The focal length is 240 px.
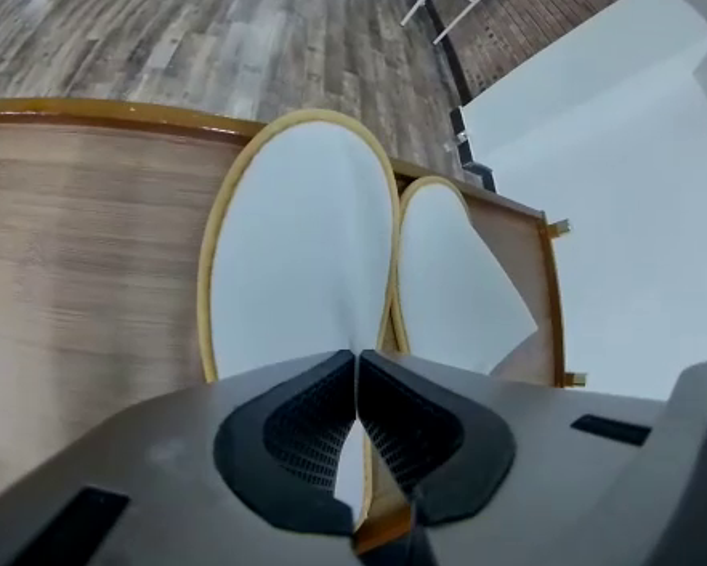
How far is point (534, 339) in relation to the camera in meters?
0.279

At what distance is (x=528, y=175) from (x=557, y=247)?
43.9cm

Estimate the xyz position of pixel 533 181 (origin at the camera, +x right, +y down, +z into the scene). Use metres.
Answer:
(1.015, -0.524, 1.099)

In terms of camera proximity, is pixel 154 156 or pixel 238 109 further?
pixel 238 109

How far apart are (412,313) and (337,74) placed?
4.235ft

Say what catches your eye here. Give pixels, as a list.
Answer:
- table (56, 255)

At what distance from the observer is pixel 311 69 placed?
0.863 metres

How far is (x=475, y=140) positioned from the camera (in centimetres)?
118.5

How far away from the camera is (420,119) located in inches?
45.85

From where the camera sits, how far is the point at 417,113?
1.160 metres

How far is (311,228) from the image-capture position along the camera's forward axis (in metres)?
0.125

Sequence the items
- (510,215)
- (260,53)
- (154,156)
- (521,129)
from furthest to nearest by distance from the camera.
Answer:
(521,129) → (260,53) → (510,215) → (154,156)

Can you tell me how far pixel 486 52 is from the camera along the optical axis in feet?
3.685

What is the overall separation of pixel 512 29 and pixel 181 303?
218.3 centimetres

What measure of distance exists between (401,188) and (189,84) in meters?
1.042

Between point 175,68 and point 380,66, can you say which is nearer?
point 175,68

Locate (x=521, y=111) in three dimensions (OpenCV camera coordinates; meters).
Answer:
(0.885, -0.843, 0.902)

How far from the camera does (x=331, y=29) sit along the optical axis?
924mm
